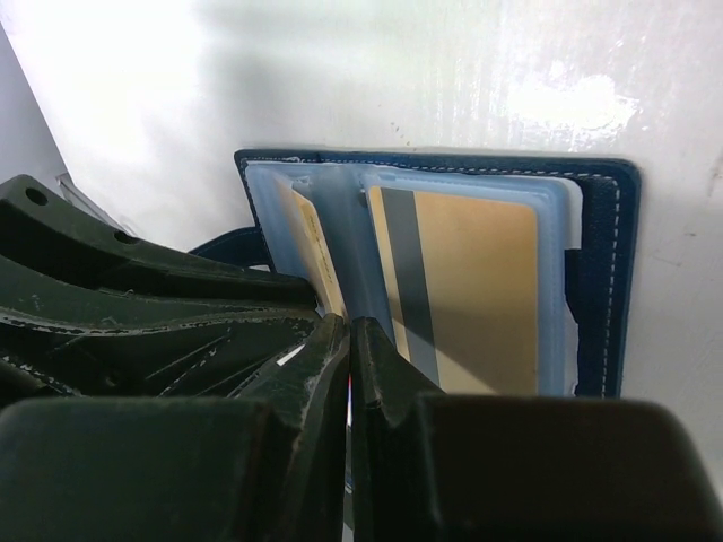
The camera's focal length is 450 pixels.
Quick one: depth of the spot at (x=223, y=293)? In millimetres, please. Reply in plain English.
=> Its depth is about 185 mm.
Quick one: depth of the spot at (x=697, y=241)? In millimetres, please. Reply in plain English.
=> Its depth is about 86 mm.
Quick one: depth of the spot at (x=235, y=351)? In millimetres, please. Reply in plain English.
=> Its depth is about 176 mm.
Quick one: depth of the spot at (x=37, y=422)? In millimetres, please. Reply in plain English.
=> Its depth is about 32 mm.
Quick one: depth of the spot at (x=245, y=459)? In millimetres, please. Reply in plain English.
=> Its depth is about 31 mm.
